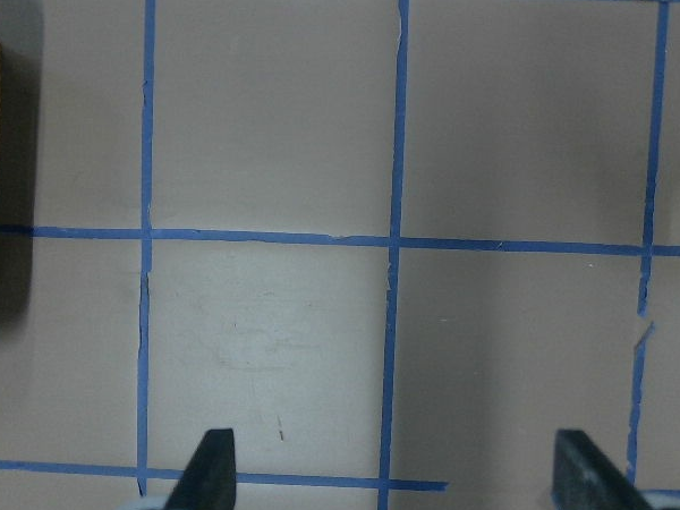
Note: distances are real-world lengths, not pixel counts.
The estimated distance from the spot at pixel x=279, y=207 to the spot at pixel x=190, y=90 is 0.140 metres.
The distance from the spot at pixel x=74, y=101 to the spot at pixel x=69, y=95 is 0.007 metres.
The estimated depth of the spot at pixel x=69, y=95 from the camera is 0.507 metres.
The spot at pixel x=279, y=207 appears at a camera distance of 0.506 metres.
